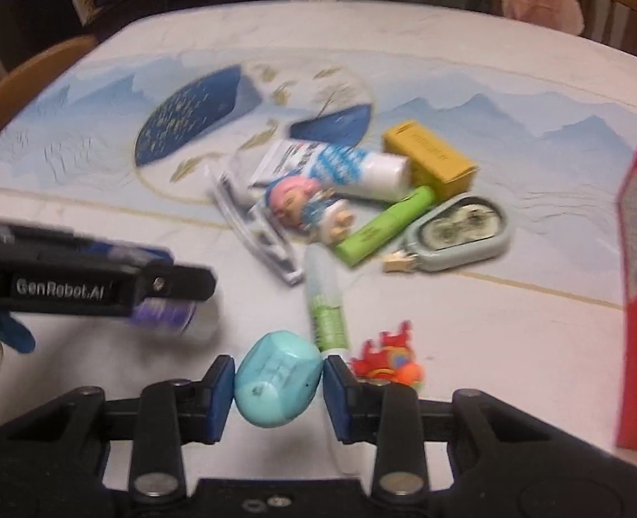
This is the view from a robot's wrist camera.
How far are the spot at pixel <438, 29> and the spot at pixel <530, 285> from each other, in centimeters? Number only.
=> 39.0
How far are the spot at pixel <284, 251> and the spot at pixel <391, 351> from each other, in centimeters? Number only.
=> 9.7
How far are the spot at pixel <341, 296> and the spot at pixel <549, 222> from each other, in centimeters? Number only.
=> 16.9
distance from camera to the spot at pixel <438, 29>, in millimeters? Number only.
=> 477
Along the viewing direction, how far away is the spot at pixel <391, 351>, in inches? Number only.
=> 8.7
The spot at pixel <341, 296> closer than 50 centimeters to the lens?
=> Yes.
